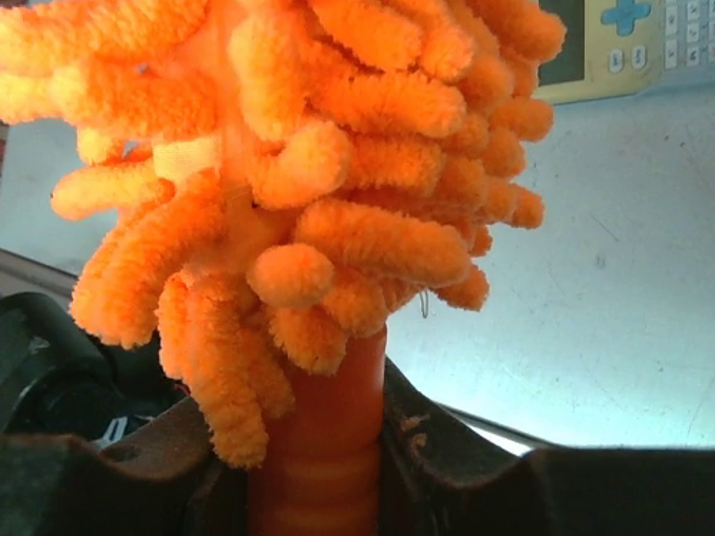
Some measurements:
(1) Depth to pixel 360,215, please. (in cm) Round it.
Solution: 8 centimetres
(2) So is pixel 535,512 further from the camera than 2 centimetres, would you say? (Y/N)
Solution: Y
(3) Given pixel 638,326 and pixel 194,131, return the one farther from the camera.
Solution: pixel 638,326
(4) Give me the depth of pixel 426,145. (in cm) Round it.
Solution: 9 centimetres
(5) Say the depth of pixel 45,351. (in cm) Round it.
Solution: 31 centimetres
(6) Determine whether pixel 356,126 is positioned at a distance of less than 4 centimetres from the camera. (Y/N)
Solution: N
